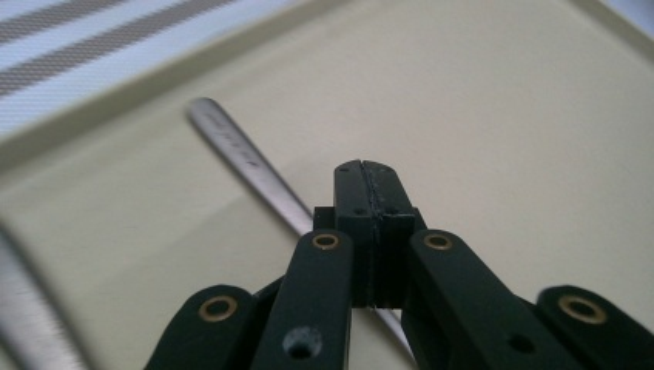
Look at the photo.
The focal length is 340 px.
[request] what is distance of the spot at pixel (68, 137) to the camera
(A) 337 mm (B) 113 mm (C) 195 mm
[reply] B
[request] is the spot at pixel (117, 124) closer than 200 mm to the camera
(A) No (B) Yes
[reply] B
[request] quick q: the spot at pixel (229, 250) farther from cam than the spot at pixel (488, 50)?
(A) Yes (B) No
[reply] B
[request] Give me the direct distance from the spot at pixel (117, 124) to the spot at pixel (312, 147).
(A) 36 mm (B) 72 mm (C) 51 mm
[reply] B
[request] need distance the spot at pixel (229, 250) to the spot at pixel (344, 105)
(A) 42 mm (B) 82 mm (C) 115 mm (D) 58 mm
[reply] B
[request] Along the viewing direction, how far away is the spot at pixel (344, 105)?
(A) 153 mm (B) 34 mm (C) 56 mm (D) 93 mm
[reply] A
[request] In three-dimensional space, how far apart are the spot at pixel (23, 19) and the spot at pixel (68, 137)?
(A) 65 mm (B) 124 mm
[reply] A
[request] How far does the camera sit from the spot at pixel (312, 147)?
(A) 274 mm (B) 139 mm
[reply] B
